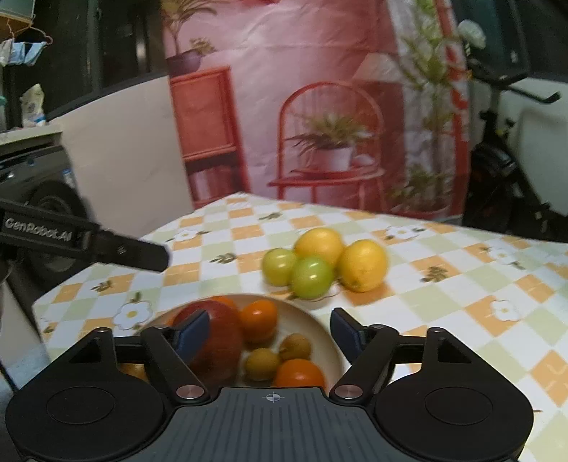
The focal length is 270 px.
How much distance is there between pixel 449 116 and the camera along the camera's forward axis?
95.0 cm

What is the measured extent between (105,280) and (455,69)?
1427mm

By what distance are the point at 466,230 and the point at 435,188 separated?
0.779 meters

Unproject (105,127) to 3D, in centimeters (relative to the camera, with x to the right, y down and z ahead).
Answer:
(-82.0, -50.4, 99.1)

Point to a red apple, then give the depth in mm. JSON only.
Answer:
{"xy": [218, 337], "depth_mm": 170}

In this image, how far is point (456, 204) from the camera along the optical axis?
1121mm

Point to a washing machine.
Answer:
(37, 185)

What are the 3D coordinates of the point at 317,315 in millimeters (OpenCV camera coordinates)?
(36, 87, 267)

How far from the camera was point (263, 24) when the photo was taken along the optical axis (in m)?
0.719

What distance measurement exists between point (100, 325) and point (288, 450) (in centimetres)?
33.3

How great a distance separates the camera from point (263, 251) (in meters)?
0.407

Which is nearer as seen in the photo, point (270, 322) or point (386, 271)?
point (270, 322)

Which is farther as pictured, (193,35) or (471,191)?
(471,191)

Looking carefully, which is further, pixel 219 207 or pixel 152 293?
pixel 219 207

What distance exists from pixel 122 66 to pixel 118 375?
187.6 cm

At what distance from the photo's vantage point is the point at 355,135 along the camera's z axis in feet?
3.060

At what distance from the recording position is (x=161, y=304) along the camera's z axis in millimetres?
302

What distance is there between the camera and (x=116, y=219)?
3.810 ft

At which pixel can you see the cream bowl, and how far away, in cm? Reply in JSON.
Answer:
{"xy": [316, 325], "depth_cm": 22.0}

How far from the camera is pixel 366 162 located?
979 millimetres
